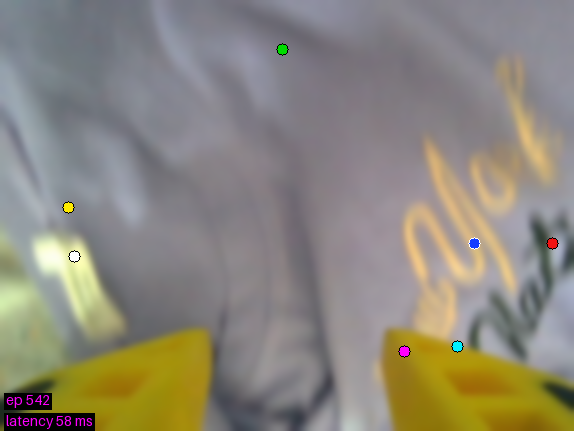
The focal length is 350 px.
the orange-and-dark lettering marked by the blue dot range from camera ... 146 millimetres.
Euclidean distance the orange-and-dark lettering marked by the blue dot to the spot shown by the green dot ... 108 millimetres.
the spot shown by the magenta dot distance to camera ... 76 millimetres.
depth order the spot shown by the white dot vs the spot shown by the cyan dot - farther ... The spot shown by the white dot.
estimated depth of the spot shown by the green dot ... 112 millimetres.
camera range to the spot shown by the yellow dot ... 121 millimetres.
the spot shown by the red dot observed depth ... 151 millimetres.
